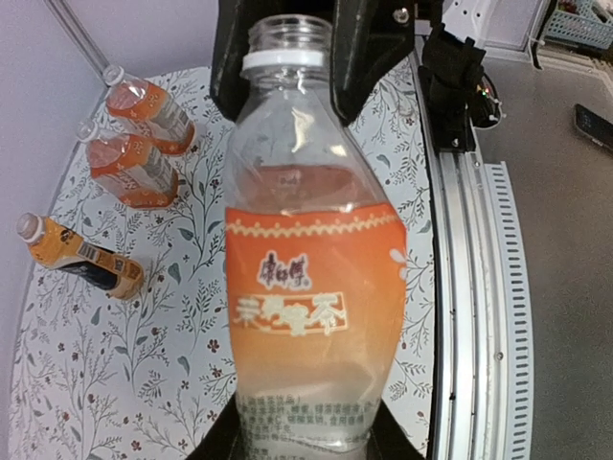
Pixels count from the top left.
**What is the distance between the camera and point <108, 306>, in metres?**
0.435 m.

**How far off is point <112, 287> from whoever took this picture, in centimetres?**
38.2 cm.

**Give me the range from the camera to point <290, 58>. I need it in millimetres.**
77 mm.

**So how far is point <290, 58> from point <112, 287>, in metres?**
0.415 m.

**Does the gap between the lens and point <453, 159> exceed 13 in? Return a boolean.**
True

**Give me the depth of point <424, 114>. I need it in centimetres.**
49.7 cm.

